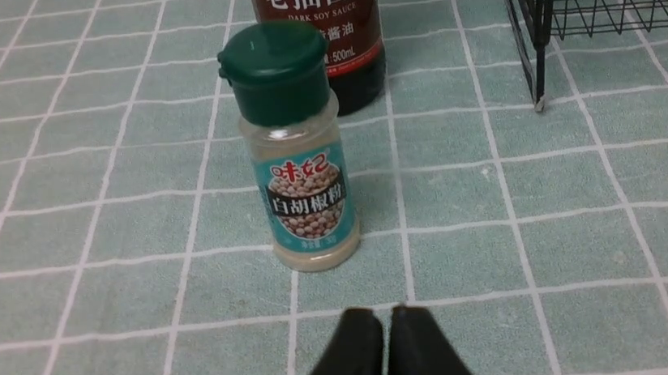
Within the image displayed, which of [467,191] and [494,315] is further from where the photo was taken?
[467,191]

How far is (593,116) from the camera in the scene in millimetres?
355

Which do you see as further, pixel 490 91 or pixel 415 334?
pixel 490 91

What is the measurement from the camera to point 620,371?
9.99 inches

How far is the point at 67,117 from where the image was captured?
1.369ft

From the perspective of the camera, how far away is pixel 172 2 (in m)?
0.501

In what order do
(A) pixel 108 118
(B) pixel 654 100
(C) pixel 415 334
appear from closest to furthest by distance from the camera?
(C) pixel 415 334 → (B) pixel 654 100 → (A) pixel 108 118

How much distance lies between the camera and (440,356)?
9.6cm

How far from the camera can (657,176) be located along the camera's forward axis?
1.049ft

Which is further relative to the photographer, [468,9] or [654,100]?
[468,9]

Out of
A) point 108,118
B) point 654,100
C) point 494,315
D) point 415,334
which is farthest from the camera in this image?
point 108,118

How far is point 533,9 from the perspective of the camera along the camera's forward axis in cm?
35.5

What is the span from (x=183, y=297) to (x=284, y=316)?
4.6cm

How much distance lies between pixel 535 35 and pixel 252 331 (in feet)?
0.618

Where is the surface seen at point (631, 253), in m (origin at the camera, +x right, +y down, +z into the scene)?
(0.120, 0.027, 0.291)

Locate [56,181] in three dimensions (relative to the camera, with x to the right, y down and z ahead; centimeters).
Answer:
(-13.9, -0.3, 37.7)

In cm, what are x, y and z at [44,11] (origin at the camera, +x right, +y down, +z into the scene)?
(-19.9, -12.1, 51.4)

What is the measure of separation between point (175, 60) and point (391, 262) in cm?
21.5

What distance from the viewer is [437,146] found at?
35.5 cm

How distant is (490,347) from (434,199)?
0.266 ft

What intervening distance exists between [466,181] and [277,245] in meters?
0.094

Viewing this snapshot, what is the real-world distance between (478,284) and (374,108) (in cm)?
12.9

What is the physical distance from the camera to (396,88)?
0.394 m
